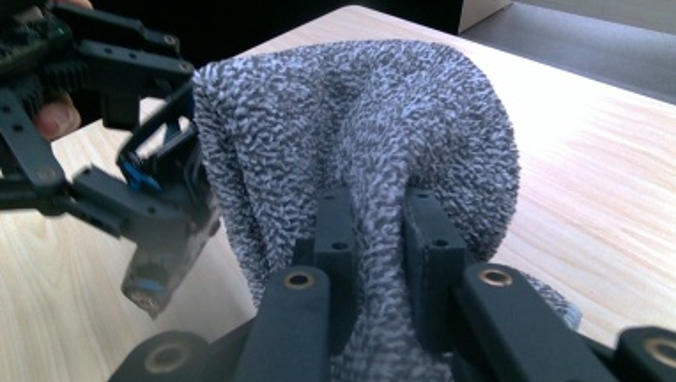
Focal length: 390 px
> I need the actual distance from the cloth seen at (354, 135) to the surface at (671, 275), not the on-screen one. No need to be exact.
Approximately 266 millimetres.
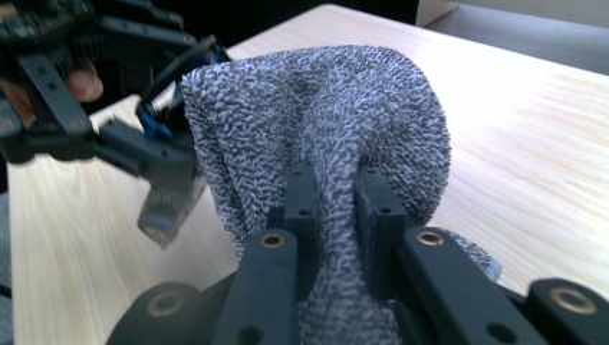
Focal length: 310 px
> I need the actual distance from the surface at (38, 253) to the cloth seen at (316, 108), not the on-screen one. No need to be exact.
Approximately 344 millimetres.
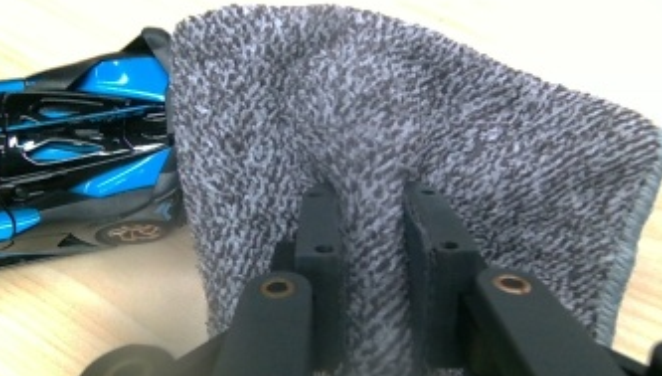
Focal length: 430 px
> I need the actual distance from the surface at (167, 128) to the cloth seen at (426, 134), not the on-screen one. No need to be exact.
Approximately 87 millimetres.
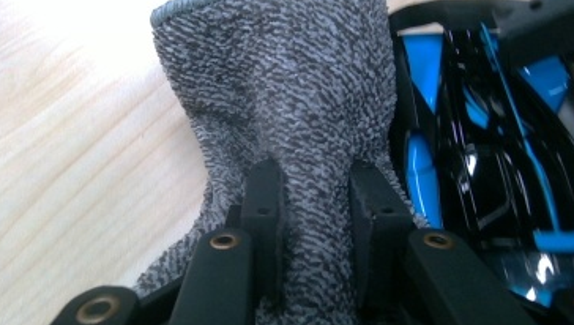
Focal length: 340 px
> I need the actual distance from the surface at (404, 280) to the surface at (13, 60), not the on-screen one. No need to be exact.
Approximately 184 millimetres.
